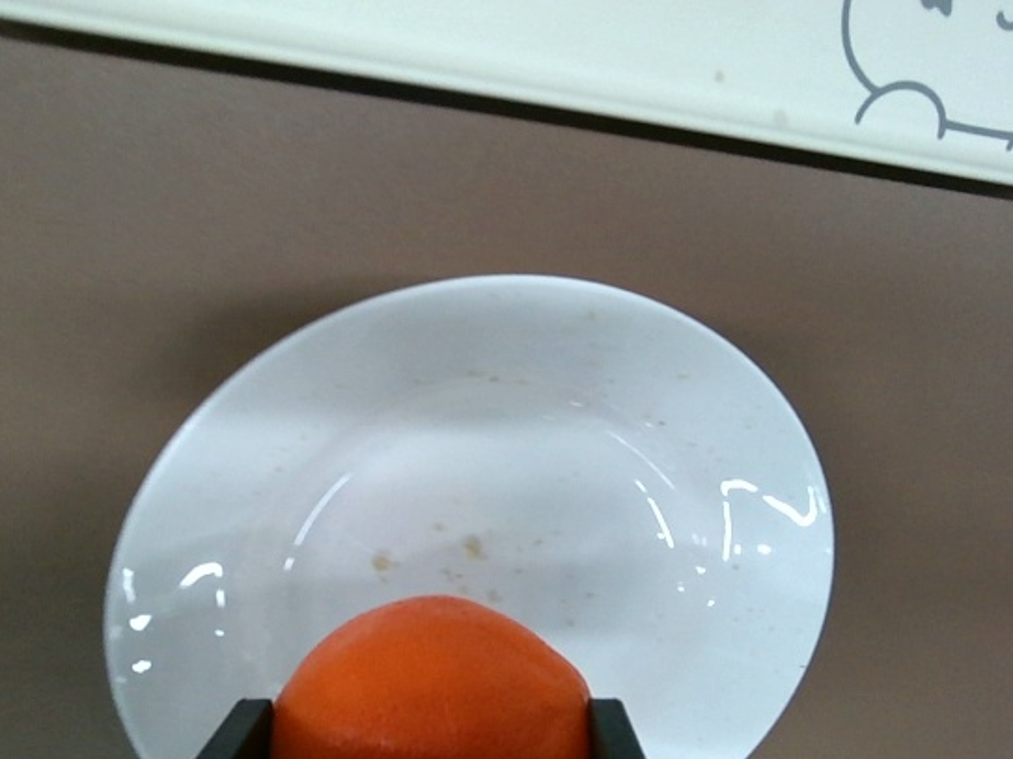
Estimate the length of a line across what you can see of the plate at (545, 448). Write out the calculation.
Real span: about 21.7 cm
Opposite edges: (124, 524), (831, 531)
Span in the image = sqrt((831 - 124)^2 + (531 - 524)^2) = 707 px
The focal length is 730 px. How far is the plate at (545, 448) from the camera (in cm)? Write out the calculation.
Depth = focal length * real span / span in the image = 730 * 21.7 / 707 = 22.4 cm
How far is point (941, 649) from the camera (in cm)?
31.6
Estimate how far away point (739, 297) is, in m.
0.237
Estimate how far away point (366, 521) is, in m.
0.235
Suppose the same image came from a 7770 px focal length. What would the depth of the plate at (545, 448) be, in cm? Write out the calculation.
Depth = focal length * real span / span in the image = 7770 * 21.7 / 707 = 238.5 cm
